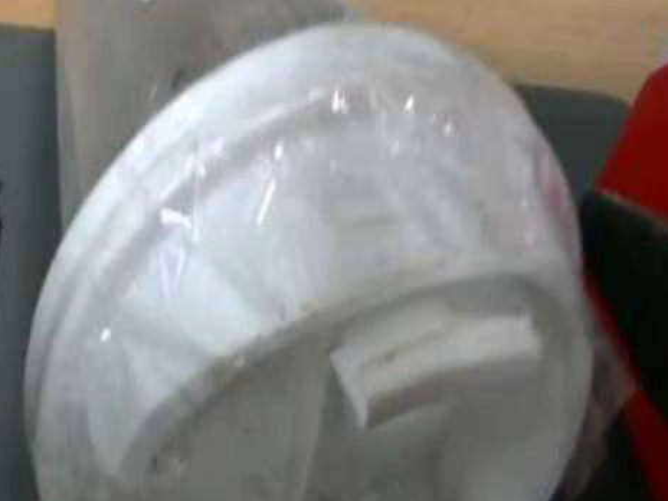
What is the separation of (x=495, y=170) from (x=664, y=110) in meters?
0.077

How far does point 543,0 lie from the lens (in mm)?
270

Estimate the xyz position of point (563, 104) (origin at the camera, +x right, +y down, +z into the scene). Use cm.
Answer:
(7.3, -3.6, 23.6)

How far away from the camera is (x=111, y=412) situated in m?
0.082

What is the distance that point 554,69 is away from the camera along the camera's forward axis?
0.247m

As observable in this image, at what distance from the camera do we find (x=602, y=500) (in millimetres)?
164

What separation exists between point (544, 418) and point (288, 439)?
3.9cm

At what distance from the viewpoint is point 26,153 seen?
0.189 metres

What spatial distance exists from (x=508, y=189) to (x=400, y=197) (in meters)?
0.017

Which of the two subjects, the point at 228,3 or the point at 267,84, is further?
the point at 228,3

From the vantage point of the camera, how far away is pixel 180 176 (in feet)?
0.264

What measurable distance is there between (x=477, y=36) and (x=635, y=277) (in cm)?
14.8

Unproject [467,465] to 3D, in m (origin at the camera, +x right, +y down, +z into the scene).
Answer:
(0.019, 0.023, 0.107)

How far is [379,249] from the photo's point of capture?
0.081m

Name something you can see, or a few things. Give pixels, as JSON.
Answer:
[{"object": "clear cup", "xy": [226, 231]}]

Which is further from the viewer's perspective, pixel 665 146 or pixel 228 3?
pixel 665 146

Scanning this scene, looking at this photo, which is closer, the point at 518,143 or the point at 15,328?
the point at 518,143

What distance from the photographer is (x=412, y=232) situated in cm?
8.3
